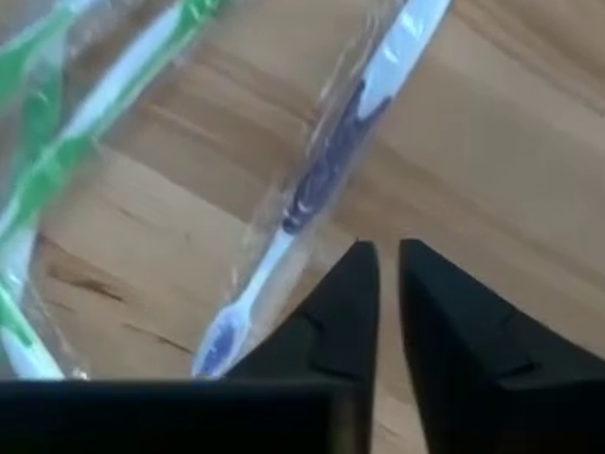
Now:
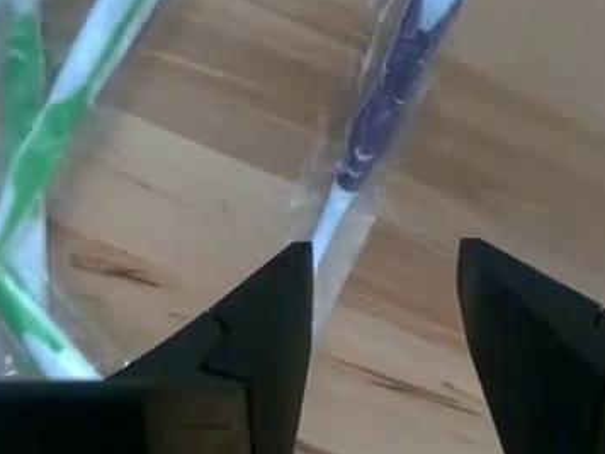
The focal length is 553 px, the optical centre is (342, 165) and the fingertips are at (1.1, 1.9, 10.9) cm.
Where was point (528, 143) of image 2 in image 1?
[433, 212]
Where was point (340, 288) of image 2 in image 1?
[275, 316]
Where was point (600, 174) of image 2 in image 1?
[487, 242]
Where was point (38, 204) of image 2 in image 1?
[33, 219]
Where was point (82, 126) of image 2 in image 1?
[84, 159]
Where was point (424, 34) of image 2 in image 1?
[359, 121]
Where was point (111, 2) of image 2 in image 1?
[125, 67]
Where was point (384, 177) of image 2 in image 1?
[319, 226]
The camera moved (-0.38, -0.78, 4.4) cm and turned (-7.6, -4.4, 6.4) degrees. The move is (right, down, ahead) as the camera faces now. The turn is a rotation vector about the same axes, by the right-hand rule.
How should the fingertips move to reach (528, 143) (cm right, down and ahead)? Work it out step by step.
Same point in image 1: (433, 212)
Lens distortion: small
Corrected for the turn = (433, 212) rotated by (7.6, 4.4, -6.4) degrees = (478, 126)
Shift in x = 478 - 528 = -50 px
Pixels from centre = 478 - 342 = 136 px
Depth = (focal length * move right - pixels from centre * move ahead) / shift = (553 * (-0.38) - 136 * 4.4) / (-50) = (-210.14 - 598.4) / (-50) = -808.54 / (-50) = 16.2 cm
Right of the camera = (x - centre x) * depth / focal length = (528 - 342) * 16.2 / 553 = 5.4 cm
Down from the camera = (y - centre y) * depth / focal length = (143 - 165) * 16.2 / 553 = -0.6 cm
From the fingertips = (right, down, depth) - fingertips = (5.4, -0.6, 16.2) - (1.1, 1.9, 10.9) = (4.3, -2.5, 5.3) cm
Is that point where the fingertips would close? no
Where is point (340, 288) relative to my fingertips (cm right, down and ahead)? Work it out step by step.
Same point in image 1: (275, 316)
Lens distortion: small
Corrected for the turn = (275, 316) rotated by (7.6, 4.4, -6.4) degrees = (332, 243)
Shift in y = 243 - 288 = -45 px
Pixels from centre = 243 - 165 = 78 px
Depth = (focal length * move down - pixels from centre * move ahead) / shift = (553 * (-0.78) - 78 * 4.4) / (-45) = (-431.34 - 343.2) / (-45) = -774.54 / (-45) = 17.2 cm
Right of the camera = (x - centre x) * depth / focal length = (340 - 342) * 17.2 / 553 = -0.1 cm
Down from the camera = (y - centre y) * depth / focal length = (288 - 165) * 17.2 / 553 = 3.8 cm
From the fingertips = (right, down, depth) - fingertips = (-0.1, 3.8, 17.2) - (1.1, 1.9, 10.9) = (-1.2, 1.9, 6.3) cm
Is that point where the fingertips would close? no
